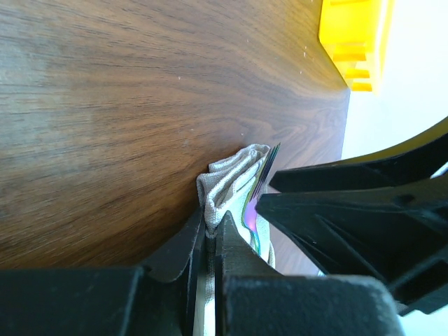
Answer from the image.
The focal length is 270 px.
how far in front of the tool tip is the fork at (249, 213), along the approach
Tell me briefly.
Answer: Roughly 0.7cm ahead of the tips.
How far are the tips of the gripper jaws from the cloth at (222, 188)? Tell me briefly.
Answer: 2.1cm, roughly.
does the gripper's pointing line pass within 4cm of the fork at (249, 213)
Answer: Yes.
